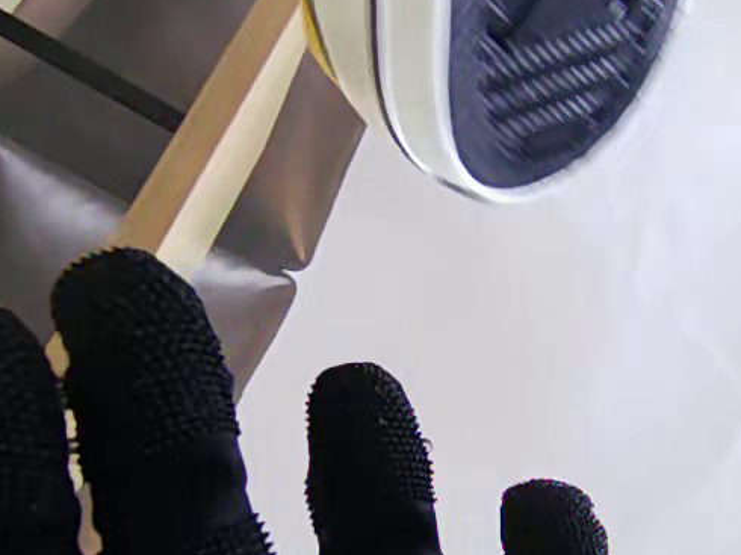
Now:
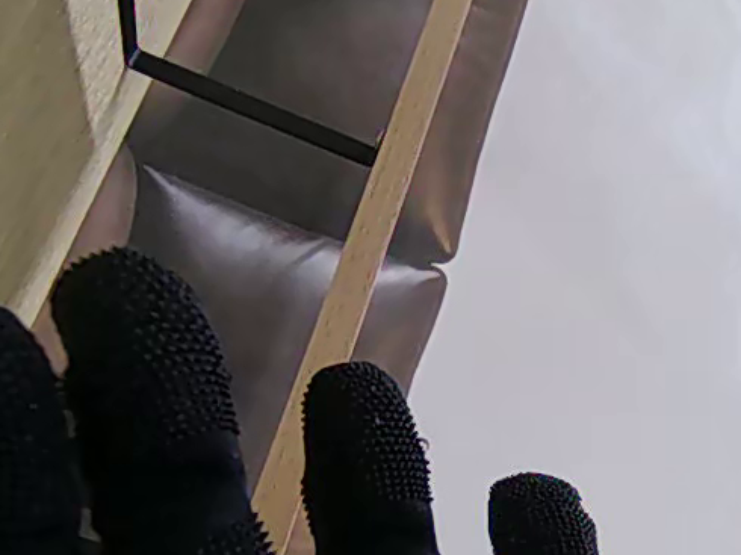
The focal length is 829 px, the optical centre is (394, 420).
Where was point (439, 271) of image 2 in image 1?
[290, 278]
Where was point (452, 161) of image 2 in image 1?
[319, 167]
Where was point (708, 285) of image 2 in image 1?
[562, 329]
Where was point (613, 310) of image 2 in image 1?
[463, 344]
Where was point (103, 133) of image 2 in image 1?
out of view
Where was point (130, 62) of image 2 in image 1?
out of view
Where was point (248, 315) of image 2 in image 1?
hidden
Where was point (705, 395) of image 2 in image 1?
[544, 441]
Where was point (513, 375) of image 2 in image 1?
hidden
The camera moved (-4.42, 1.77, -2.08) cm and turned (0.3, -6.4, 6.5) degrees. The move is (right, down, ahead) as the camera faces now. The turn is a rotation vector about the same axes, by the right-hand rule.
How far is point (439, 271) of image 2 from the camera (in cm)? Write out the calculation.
In image 1: (290, 278)
Lens distortion: small
Corrected for the turn = (290, 278) rotated by (-0.3, 6.4, -6.5) degrees = (368, 291)
Shift in x = 368 - 439 = -71 px
Pixels from centre = 368 - 394 = -26 px
Depth = (focal length * move right - pixels from centre * move ahead) / shift = (829 * (-4.42) - (-26) * (-2.08)) / (-71) = (-3664.18 - 54.08) / (-71) = -3718.26 / (-71) = 52.4 cm
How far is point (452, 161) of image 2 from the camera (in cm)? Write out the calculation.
In image 1: (319, 167)
Lens distortion: small
Corrected for the turn = (319, 167) rotated by (-0.3, 6.4, -6.5) degrees = (384, 178)
Shift in x = 384 - 452 = -68 px
Pixels from centre = 384 - 394 = -10 px
Depth = (focal length * move right - pixels from centre * move ahead) / shift = (829 * (-4.42) - (-10) * (-2.08)) / (-68) = (-3664.18 - 20.8) / (-68) = -3684.98 / (-68) = 54.2 cm
